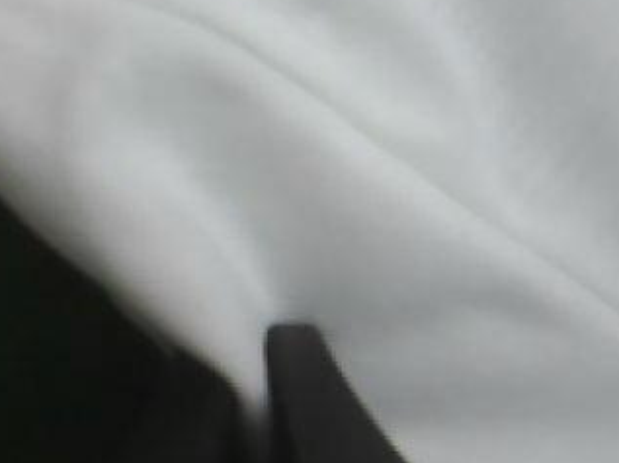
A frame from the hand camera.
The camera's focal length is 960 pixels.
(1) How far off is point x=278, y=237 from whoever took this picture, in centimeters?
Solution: The depth is 11.8 centimeters.
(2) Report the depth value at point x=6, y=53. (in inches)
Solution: Maybe 4.1 inches.
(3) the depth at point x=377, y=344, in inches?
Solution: Roughly 4.9 inches.
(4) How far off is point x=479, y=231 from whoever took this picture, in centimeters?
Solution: Estimated at 12.3 centimeters.
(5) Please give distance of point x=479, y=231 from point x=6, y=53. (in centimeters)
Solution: Best guess: 6.1 centimeters.
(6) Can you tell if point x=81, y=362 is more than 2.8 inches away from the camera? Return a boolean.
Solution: true
